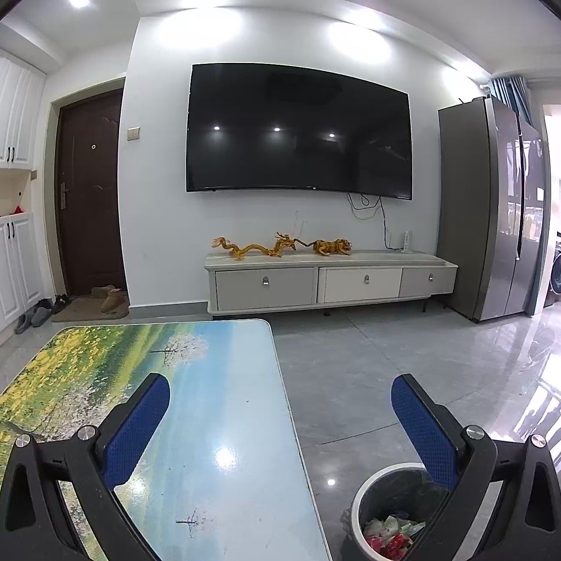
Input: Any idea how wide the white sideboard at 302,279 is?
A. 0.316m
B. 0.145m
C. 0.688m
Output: A.
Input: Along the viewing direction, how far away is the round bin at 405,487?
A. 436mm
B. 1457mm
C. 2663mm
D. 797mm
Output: A.
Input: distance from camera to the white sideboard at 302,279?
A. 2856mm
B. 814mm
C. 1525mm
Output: C.
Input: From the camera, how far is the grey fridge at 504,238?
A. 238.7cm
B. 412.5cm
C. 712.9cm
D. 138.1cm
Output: D.
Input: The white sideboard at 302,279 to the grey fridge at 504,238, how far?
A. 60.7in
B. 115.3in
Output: A.
